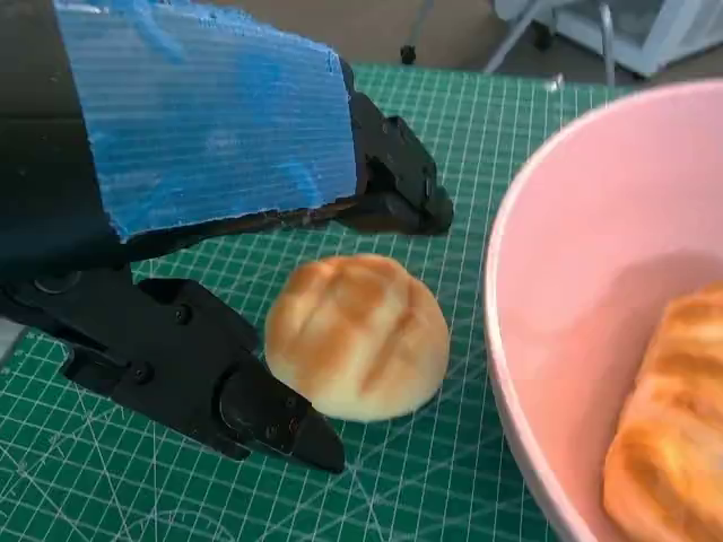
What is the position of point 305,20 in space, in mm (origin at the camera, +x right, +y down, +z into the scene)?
(-179, -831, 1445)

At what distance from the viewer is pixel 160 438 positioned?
0.643ft

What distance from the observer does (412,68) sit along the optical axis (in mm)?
336

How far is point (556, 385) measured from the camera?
183 mm

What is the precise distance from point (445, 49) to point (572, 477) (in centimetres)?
139.2

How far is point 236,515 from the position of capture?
0.178 metres

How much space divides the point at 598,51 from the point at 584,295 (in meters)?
1.504

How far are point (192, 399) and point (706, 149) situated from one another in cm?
20.4

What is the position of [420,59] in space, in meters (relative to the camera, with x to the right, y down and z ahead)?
(0.179, -0.634, 1.301)

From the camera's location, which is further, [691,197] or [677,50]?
[677,50]

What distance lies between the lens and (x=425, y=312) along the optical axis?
180 millimetres

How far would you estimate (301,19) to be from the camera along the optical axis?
4.762 feet

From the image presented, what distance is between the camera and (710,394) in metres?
0.141

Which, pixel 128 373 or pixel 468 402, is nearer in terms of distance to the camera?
pixel 128 373

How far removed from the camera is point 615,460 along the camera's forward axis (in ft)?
0.485

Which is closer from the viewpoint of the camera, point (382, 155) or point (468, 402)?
point (382, 155)

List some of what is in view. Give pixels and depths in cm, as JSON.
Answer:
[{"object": "round bun", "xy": [355, 335], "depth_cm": 16.7}]

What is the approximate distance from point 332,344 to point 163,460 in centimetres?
9.6
